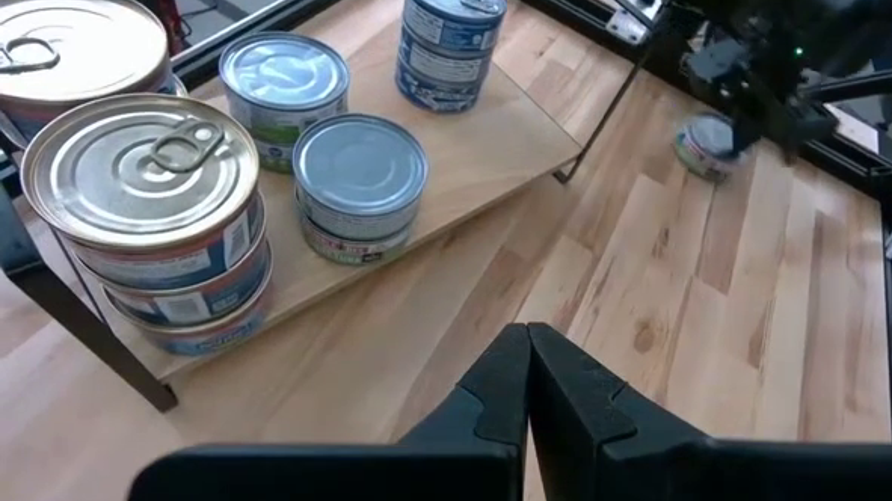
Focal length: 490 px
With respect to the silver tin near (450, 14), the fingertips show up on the right side of the frame.
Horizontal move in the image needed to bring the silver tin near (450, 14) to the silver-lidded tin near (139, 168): left.
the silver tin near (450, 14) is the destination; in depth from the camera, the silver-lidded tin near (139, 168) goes farther
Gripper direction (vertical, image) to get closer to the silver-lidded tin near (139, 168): up.
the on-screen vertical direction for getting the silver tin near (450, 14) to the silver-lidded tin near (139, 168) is down
